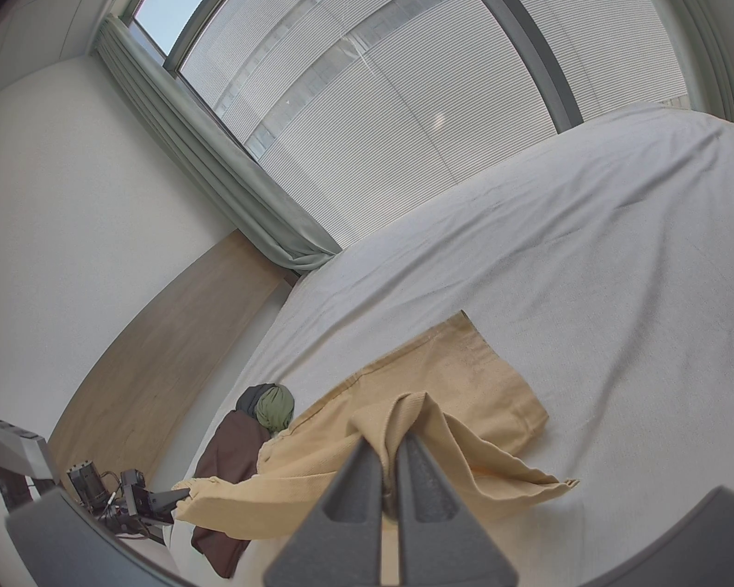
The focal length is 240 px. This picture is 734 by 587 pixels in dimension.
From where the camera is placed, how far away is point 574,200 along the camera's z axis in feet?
1.197

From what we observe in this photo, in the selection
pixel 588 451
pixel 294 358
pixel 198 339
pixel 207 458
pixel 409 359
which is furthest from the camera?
pixel 198 339

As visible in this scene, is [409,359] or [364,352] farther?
[364,352]

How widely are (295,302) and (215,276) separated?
1.374 ft

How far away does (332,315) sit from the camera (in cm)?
72.4

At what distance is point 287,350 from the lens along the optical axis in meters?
0.758

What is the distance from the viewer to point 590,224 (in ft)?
0.984

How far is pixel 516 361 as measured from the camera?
0.251m

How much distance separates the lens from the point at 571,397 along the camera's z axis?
6.94 inches

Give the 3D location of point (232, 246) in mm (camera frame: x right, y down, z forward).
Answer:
(-727, -254, 1204)

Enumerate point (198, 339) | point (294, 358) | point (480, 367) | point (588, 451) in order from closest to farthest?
point (588, 451), point (480, 367), point (294, 358), point (198, 339)

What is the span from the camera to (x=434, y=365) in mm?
331

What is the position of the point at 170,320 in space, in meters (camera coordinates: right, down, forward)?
(-0.821, 0.104, 0.843)

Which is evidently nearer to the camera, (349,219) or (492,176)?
(492,176)

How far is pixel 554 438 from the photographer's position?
0.162 metres

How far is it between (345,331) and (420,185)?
86.5 centimetres

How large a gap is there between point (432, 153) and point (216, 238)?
1.193 metres

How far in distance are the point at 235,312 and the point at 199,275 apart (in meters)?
0.242

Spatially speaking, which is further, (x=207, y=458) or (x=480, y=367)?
(x=207, y=458)

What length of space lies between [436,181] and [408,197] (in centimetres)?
16.1

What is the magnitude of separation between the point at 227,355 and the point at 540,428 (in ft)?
3.856

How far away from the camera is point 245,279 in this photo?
46.88 inches

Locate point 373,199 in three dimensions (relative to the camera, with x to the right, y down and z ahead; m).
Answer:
(0.030, -0.493, 1.211)
